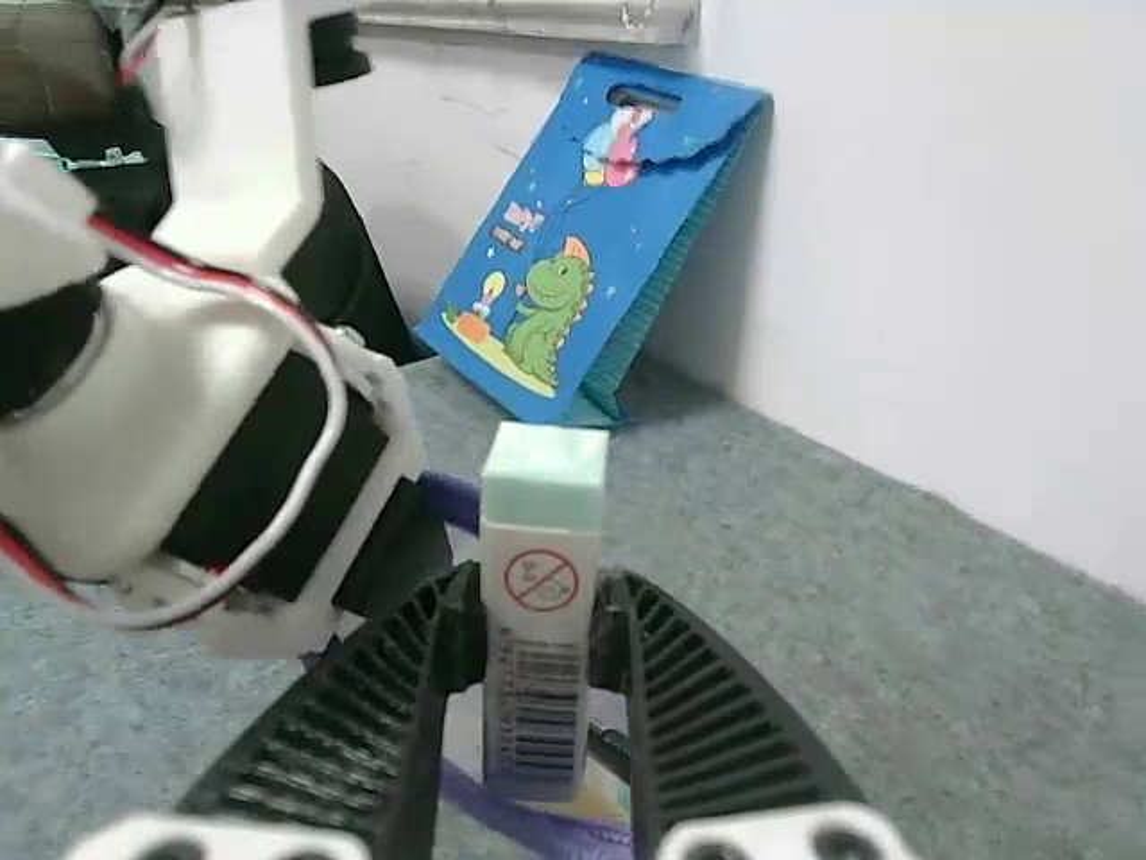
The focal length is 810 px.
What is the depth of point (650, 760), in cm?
8.8
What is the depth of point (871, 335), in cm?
51.5
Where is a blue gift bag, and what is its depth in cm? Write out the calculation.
Pixel: (543, 314)
Opposite edges: (503, 404), (667, 70)
Size in pixels = sqrt((667 - 503)**2 + (404 - 70)**2) = 372 px
Real size ~ 25.8 cm
Depth = focal length * real size / size in pixels = 810 * 25.8 / 372 = 56.2 cm
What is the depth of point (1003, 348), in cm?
45.0
